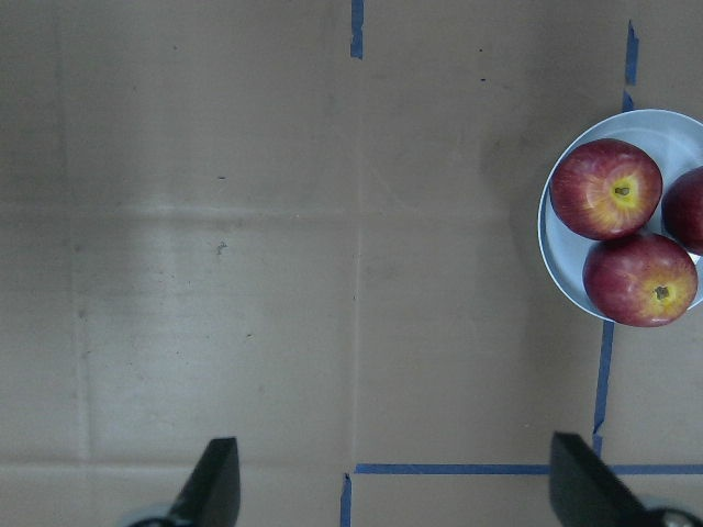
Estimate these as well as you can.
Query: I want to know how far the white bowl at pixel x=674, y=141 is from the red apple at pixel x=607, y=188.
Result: 115 millimeters
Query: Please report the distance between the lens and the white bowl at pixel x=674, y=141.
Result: 442 millimeters
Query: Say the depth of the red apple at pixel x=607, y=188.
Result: 385 millimeters
